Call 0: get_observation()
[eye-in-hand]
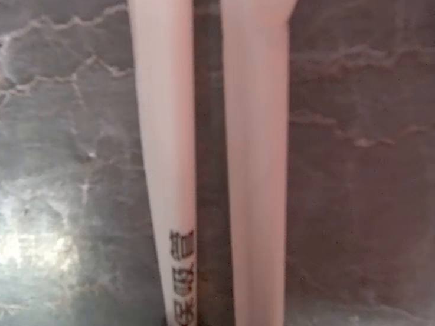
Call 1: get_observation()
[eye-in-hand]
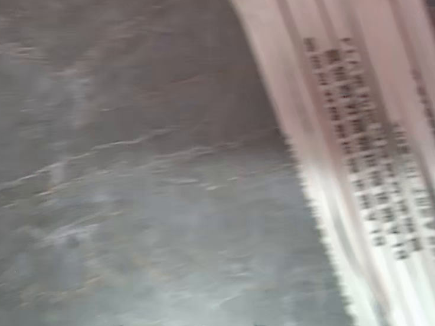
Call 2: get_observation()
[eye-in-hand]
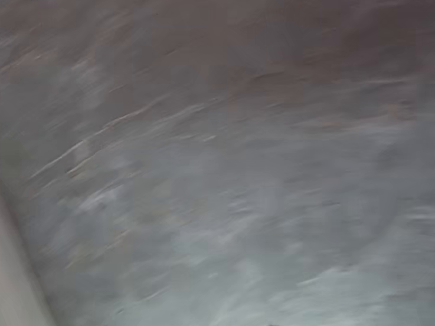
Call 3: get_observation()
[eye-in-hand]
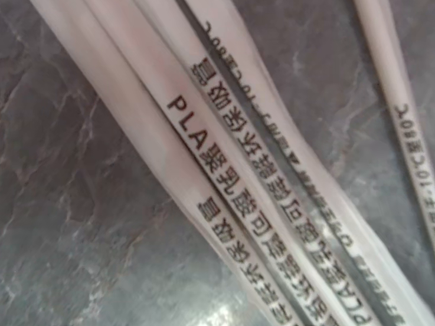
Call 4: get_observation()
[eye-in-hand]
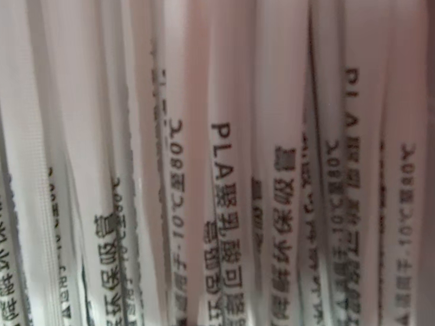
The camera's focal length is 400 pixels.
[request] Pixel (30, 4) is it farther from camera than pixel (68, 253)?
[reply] No
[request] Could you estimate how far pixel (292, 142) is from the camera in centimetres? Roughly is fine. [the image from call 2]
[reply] 21cm
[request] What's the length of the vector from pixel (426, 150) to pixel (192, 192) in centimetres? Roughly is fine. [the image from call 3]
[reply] 7cm
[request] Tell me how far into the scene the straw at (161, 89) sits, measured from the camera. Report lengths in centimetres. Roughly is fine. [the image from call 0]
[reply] 8cm
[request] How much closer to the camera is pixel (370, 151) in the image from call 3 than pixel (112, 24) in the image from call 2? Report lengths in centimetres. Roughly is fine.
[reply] 10cm
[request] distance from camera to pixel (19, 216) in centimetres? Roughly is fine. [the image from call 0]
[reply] 9cm
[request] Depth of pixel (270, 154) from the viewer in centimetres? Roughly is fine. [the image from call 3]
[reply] 12cm
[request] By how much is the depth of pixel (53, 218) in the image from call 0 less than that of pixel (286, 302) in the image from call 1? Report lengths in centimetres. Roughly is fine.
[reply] 11cm
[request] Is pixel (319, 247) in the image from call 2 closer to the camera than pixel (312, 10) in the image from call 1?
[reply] No
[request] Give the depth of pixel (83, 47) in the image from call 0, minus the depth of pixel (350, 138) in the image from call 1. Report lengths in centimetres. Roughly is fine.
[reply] -11cm
